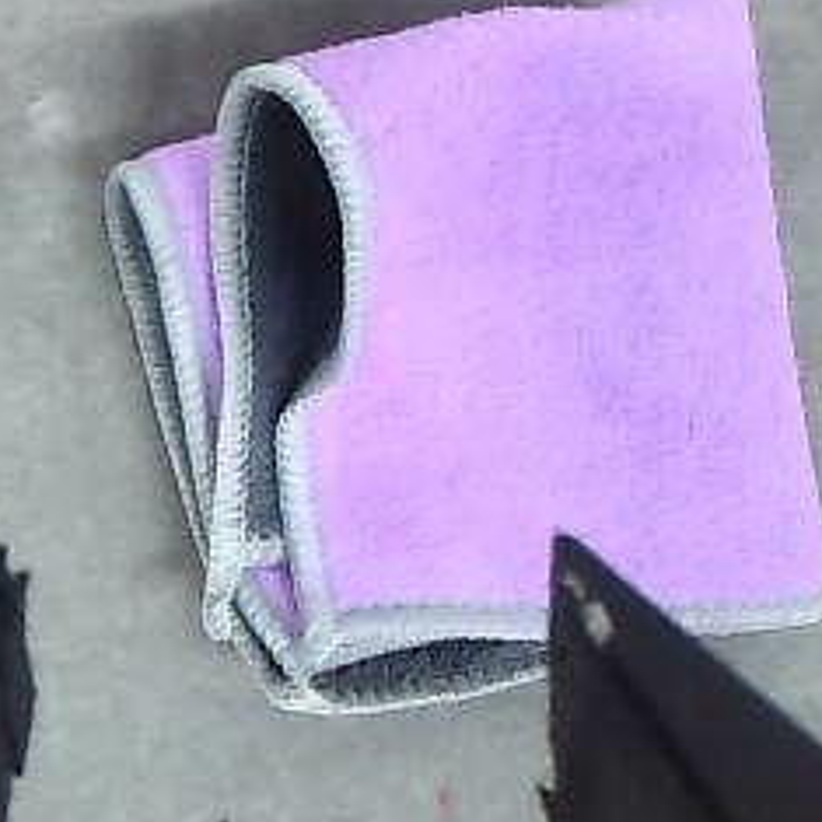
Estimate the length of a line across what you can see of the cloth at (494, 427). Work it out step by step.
Real span: about 12.2 cm
Edge pixels: (409, 31), (542, 650)
Apparent span = sqrt((542 - 409)^2 + (650 - 31)^2) = 633 px
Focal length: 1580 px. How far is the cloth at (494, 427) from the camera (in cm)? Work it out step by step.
Distance from the camera = focal length * real span / apparent span = 1580 * 12.2 / 633 = 30.5 cm
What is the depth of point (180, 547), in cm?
30.4
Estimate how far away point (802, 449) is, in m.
0.332
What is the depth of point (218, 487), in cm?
29.1
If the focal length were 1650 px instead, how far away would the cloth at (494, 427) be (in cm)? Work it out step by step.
Distance from the camera = focal length * real span / apparent span = 1650 * 12.2 / 633 = 31.8 cm
